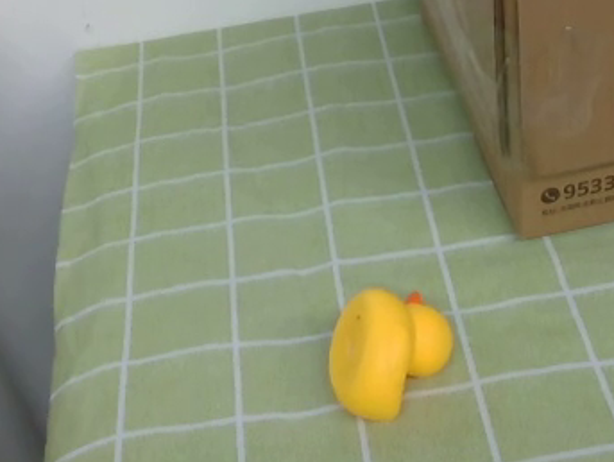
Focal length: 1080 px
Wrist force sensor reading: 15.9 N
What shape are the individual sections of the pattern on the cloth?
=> Roughly square or rectangular
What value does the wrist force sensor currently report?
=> The wrist force sensor reports 15.9 N.
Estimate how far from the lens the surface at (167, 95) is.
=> ~0.640 meters
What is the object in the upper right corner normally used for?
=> Packing, storing or shipping goods
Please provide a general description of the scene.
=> A yellow toy duck with an orange beak lies tipped over on a green cloth patterned with white lines. Part of a brown cardboard box with printed digits is visible at the upper right, and a pale surface lies beyond the cloth.
